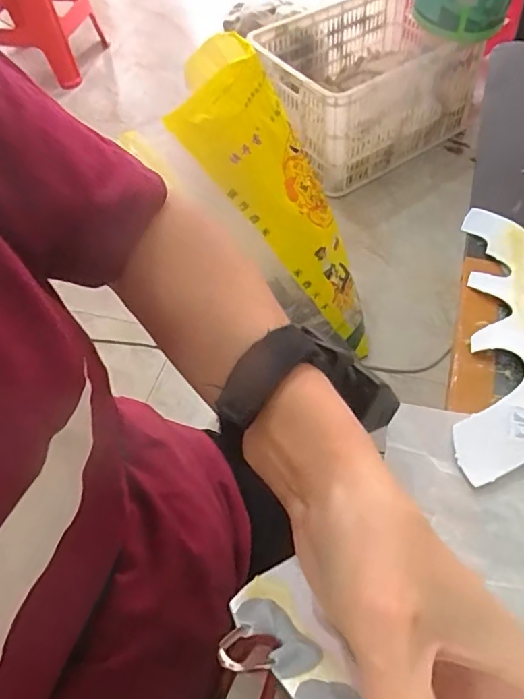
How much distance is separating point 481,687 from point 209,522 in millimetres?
249

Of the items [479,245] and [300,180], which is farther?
[300,180]

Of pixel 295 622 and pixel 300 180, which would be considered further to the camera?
pixel 300 180

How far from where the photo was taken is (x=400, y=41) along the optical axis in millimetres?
1708

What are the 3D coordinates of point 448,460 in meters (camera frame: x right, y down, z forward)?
(0.109, 0.064, 0.298)

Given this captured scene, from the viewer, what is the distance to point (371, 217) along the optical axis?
56.81 inches

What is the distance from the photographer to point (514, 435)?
0.959 feet

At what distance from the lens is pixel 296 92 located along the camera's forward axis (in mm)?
1398

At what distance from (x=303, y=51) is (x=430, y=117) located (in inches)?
17.52

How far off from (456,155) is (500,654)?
171.2 cm

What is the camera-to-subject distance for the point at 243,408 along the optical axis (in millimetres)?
230

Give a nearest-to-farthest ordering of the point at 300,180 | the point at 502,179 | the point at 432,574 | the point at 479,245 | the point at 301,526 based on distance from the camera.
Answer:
the point at 432,574
the point at 301,526
the point at 479,245
the point at 502,179
the point at 300,180

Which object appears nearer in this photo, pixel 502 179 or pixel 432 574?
pixel 432 574

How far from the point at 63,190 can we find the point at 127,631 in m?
0.241

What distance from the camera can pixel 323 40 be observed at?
5.244 ft

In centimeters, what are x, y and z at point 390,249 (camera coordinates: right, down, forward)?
(35.0, -27.3, 138.7)

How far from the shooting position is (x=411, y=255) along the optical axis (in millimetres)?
1347

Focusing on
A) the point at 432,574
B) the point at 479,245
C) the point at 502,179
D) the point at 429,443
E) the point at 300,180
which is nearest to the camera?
the point at 432,574

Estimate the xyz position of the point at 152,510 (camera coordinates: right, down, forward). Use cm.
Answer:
(-6.8, 10.2, 34.2)

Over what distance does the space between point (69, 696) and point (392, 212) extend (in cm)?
136.6

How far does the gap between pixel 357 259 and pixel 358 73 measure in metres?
0.751

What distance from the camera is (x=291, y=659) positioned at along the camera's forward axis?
19.2 centimetres

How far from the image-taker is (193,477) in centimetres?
41.6
